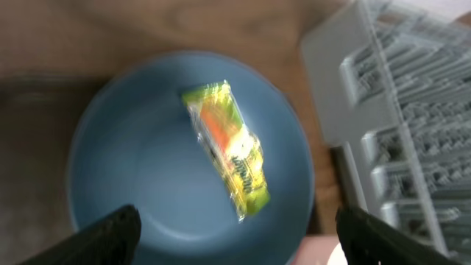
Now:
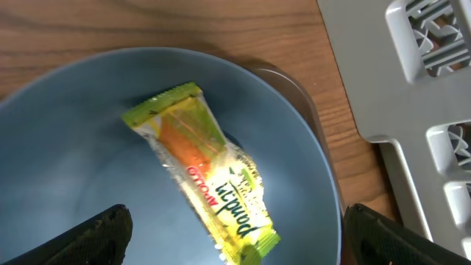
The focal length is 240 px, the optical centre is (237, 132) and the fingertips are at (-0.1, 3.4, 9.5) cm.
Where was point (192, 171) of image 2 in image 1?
[217, 144]
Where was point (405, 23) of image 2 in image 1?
[353, 72]
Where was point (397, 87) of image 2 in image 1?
[347, 107]
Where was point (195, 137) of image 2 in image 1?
[222, 120]
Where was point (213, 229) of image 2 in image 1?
[228, 185]
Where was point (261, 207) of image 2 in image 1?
[261, 174]
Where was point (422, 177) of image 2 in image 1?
[361, 166]
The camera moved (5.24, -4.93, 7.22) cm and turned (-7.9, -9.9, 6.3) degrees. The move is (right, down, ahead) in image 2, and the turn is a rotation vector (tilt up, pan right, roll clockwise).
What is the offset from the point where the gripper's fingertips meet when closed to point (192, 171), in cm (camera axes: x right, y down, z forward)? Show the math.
Match in image 1: (217, 144)
Lens distortion: small
Without the rotation = (217, 144) rotated by (7.9, 9.9, -6.3) degrees = (258, 111)
Parallax in x = 258 − 192 = 66 px
Pixels from centre = 258 − 237 = 21 px
Depth = (focal length × move right − pixels from centre × move ahead) ÷ parallax = (240 × 5.24 − 21 × 7.22) ÷ 66 = (1257.6 − 151.62) ÷ 66 = 1105.98 ÷ 66 = 16.8 cm
Right of the camera = (x − centre x) × depth ÷ focal length = (192 − 237) × 16.8 ÷ 240 = -3.1 cm
Down from the camera = (y − centre y) × depth ÷ focal length = (171 − 132) × 16.8 ÷ 240 = 2.7 cm
From the fingertips = (right, down, depth) − fingertips = (-3.1, 2.7, 16.8) − (-0.1, 3.4, 9.5) = (-3.0, -0.7, 7.3) cm
Between the fingers? no
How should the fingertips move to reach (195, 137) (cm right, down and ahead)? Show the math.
Match in image 1: (222, 120)
Lens distortion: small
Without the rotation = (222, 120) rotated by (7.9, 9.9, -6.3) degrees = (261, 86)
Parallax in x = 261 − 195 = 66 px
Pixels from centre = 261 − 237 = 24 px
Depth = (focal length × move right − pixels from centre × move ahead) ÷ parallax = (240 × 5.24 − 24 × 7.22) ÷ 66 = (1257.6 − 173.28) ÷ 66 = 1084.32 ÷ 66 = 16.4 cm
Right of the camera = (x − centre x) × depth ÷ focal length = (195 − 237) × 16.4 ÷ 240 = -2.9 cm
Down from the camera = (y − centre y) × depth ÷ focal length = (137 − 132) × 16.4 ÷ 240 = 0.3 cm
From the fingertips = (right, down, depth) − fingertips = (-2.9, 0.3, 16.4) − (-0.1, 3.4, 9.5) = (-2.8, -3.1, 6.9) cm
Between the fingers? no
